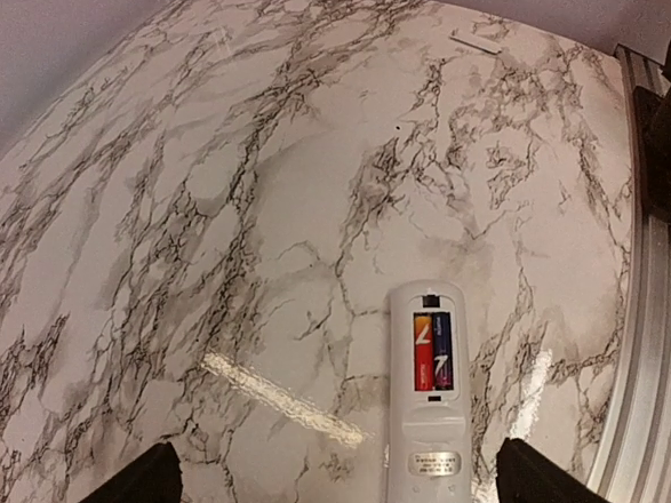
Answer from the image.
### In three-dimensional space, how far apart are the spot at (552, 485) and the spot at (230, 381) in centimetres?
about 19.8 cm

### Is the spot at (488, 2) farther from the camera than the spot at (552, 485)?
yes

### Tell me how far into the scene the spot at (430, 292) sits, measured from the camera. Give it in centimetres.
about 22.1 cm

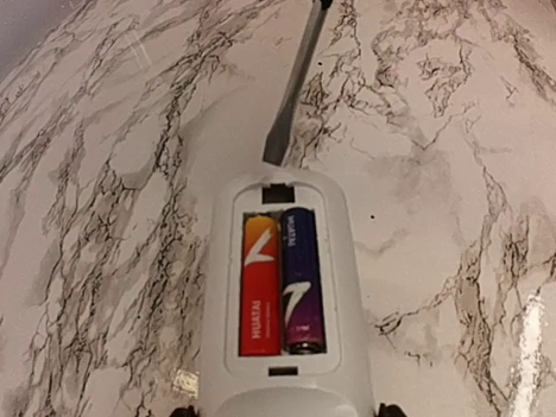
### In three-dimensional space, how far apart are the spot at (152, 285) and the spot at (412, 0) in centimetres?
about 34.6 cm

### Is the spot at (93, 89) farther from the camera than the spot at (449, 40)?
yes

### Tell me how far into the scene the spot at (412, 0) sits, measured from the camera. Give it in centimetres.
about 34.6 cm

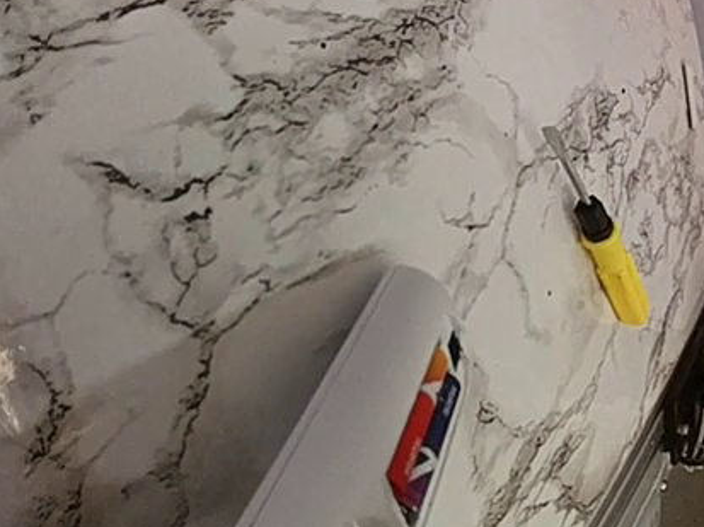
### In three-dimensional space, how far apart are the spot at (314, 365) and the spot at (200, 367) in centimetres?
about 3.3 cm

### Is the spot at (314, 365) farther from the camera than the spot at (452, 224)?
no

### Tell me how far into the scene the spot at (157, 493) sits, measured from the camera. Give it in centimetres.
about 11.5 cm

